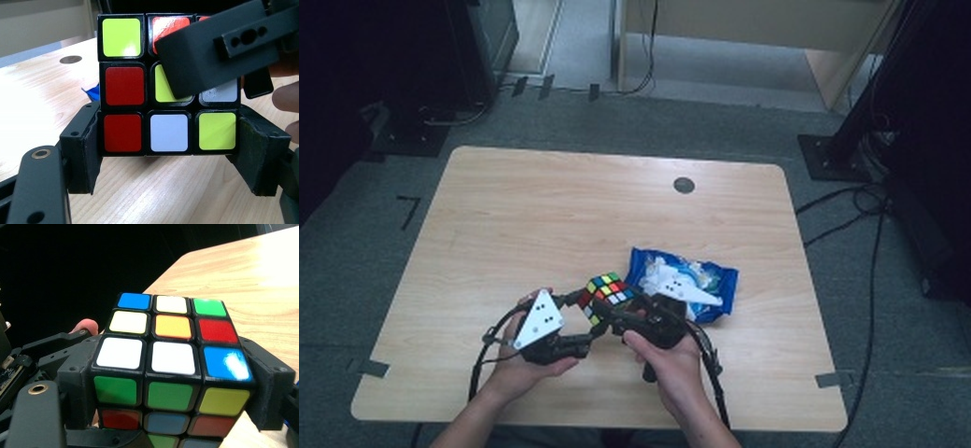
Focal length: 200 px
the cube located at (125, 86) range from camera (cm)	7.9
Euclidean distance the spot at pixel (150, 58) to the cube located at (125, 86) (cm)	1.7
the spot at pixel (46, 40) range from camera (cm)	158.8
sensor-to-spot at pixel (15, 125) distance (cm)	26.2
the spot at pixel (5, 60) or the spot at pixel (284, 185) in front	spot at pixel (284, 185)
the spot at pixel (132, 20) distance from viewpoint (cm)	9.1
